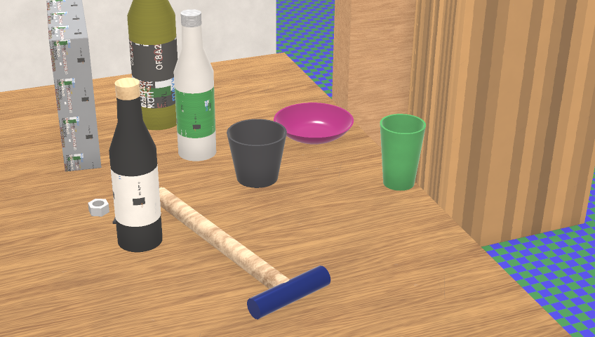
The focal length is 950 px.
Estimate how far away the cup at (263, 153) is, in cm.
137.8
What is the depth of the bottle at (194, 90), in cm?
147.8
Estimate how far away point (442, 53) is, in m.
2.463
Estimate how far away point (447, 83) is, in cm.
246.6
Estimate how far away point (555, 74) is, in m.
2.522
